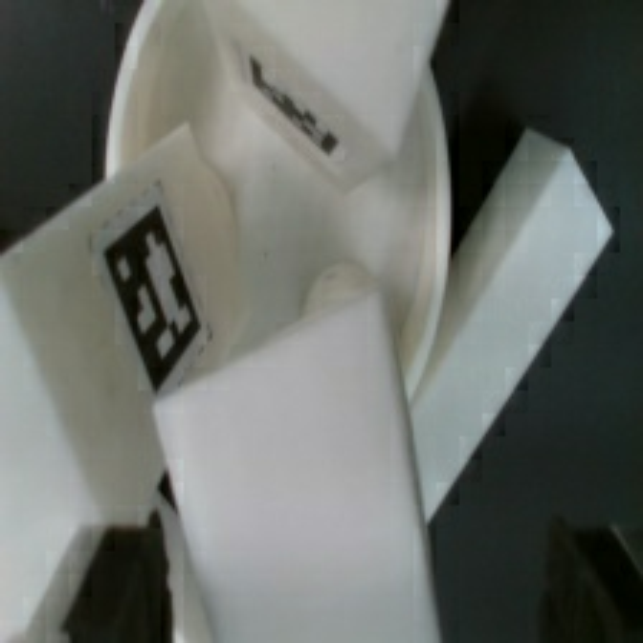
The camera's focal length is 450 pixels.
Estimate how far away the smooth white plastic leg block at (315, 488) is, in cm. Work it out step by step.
Actual span ≈ 3.5 cm
Opposite edges: (185, 521), (411, 465)
Span in the image = √((411 − 185)² + (521 − 465)²) = 233 px
Depth = focal length × actual span / span in the image = 450 × 3.5 / 233 = 6.8 cm
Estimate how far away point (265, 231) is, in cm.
15.7
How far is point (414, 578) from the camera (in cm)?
7.0
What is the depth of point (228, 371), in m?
0.07
